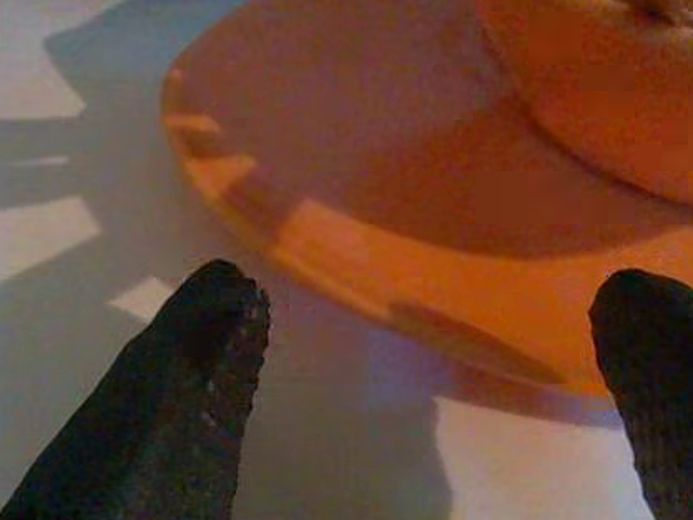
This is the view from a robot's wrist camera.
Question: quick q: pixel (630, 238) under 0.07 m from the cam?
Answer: No.

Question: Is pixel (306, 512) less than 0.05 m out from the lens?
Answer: No.

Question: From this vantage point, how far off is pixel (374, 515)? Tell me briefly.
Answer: About 0.108 m.

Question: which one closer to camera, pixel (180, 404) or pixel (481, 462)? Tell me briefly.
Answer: Pretty sure it's pixel (180, 404).

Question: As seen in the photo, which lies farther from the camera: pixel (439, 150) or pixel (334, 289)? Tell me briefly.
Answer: Farther: pixel (439, 150)

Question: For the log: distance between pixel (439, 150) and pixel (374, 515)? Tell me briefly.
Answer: Best guess: 0.090 m.

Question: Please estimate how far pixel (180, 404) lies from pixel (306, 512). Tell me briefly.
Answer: Best guess: 0.046 m.

